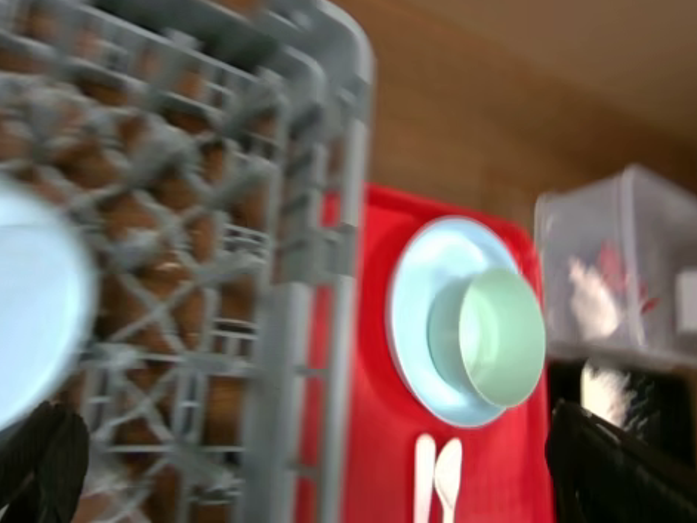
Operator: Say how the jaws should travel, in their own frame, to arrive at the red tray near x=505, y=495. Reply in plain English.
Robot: I'd say 0.18 m right, 0.33 m down and 0.24 m forward.
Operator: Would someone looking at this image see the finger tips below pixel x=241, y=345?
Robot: Yes.
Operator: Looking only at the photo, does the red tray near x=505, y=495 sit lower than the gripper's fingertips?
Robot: Yes.
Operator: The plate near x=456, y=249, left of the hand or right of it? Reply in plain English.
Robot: Right for the plate near x=456, y=249.
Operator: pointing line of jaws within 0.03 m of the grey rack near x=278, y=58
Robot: no
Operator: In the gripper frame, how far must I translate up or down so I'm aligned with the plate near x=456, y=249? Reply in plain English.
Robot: The TCP, moving up or down in the gripper's frame to center on the plate near x=456, y=249, needs to go 0.12 m down.
